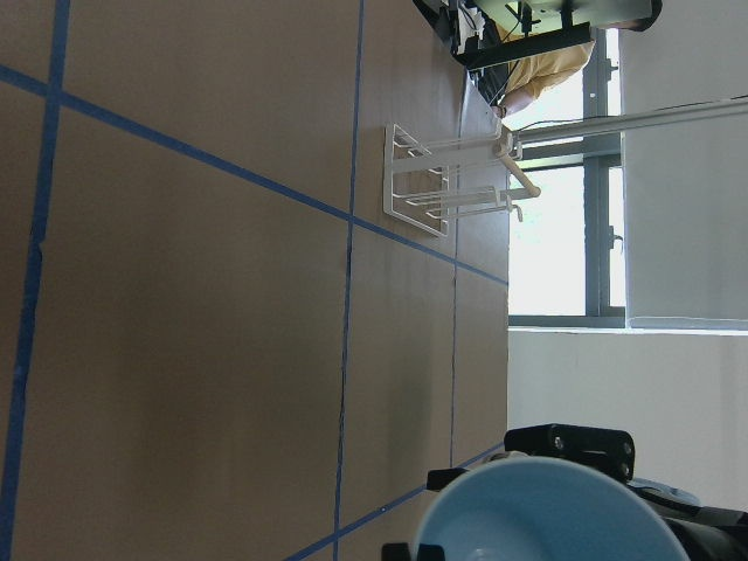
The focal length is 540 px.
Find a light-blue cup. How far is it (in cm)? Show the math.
Location: (526, 508)
Edges: (429, 508), (651, 508)
Size in pixels = 651 - 429 = 222 px
Physical size: about 9.5 cm
Depth = focal length * physical size / size in pixels = 540 * 9.5 / 222 = 23.1 cm
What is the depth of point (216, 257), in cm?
49.7
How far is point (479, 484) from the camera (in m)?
0.244
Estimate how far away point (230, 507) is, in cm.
50.7
